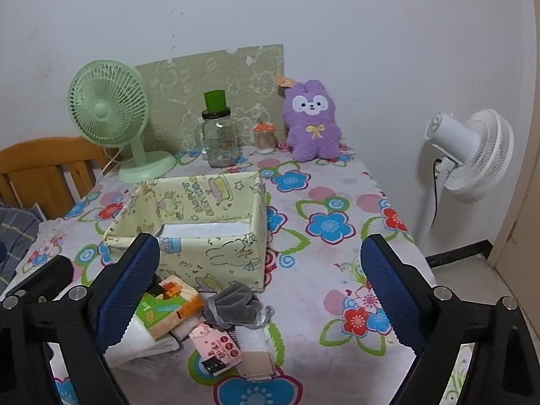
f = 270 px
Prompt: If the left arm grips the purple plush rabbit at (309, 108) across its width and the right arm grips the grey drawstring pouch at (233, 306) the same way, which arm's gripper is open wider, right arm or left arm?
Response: Left arm.

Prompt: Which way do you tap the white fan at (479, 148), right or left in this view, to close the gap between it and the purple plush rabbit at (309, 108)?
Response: Left.

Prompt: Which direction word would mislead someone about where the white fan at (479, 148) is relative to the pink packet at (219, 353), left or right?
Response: Left.

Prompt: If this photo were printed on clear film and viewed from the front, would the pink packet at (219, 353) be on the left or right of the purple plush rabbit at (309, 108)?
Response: Left.

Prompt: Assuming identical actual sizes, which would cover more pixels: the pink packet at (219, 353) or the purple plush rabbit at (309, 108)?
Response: The pink packet.

